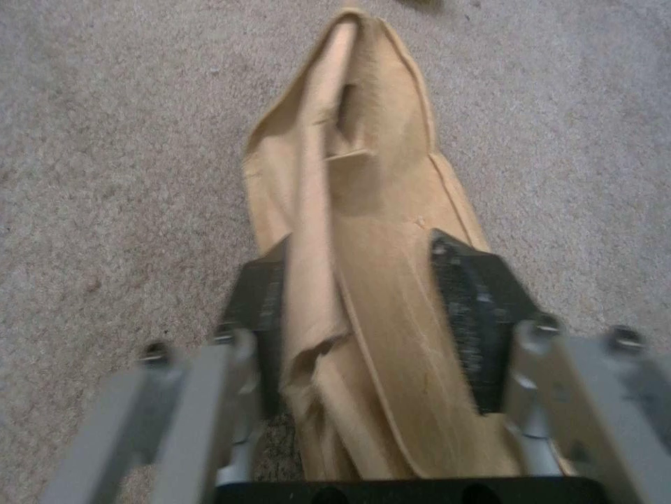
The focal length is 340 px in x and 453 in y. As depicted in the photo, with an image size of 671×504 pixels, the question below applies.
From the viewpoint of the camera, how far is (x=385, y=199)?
5.60 inches

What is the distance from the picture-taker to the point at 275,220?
0.437 ft

